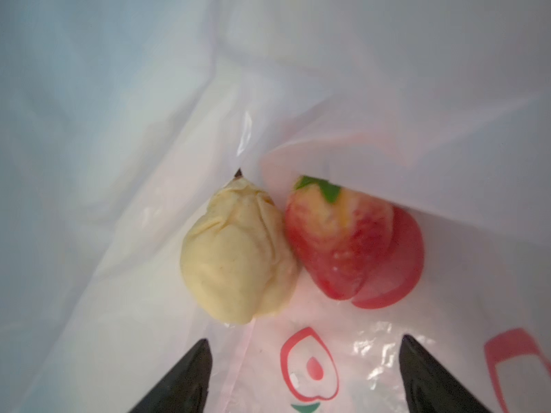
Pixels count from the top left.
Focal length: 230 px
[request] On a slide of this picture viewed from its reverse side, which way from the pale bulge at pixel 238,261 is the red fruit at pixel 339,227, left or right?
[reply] left
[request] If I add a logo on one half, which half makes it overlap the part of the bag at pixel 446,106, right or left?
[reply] right
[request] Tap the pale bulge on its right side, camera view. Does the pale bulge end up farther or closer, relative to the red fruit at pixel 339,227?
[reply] farther
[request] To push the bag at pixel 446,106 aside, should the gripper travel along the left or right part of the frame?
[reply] right
